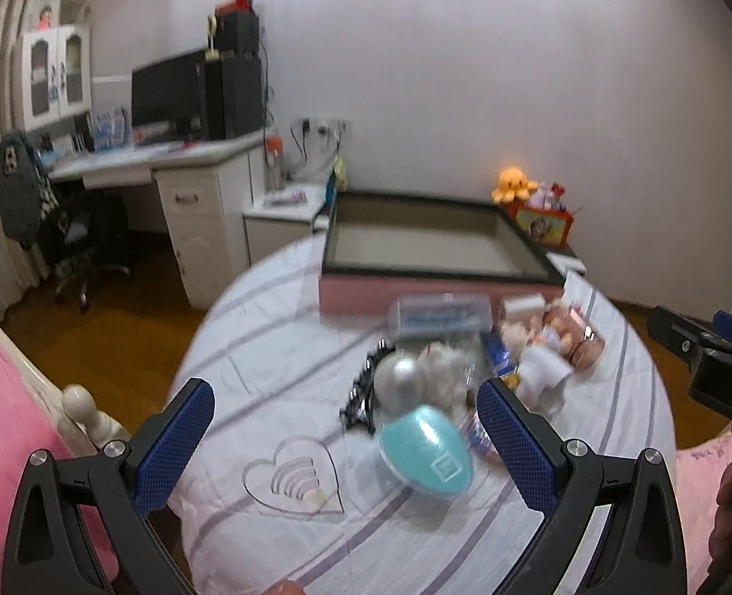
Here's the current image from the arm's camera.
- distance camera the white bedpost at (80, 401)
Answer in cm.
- Roughly 34.1 centimetres.
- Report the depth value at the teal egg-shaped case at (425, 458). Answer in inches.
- Estimated at 6.9 inches.
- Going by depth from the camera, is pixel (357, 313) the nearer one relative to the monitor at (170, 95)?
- yes
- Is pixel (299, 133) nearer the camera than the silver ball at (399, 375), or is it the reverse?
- The silver ball at (399, 375).
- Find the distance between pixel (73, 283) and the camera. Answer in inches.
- Depth: 53.2 inches.
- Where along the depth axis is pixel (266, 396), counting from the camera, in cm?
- Approximately 23.8 centimetres.
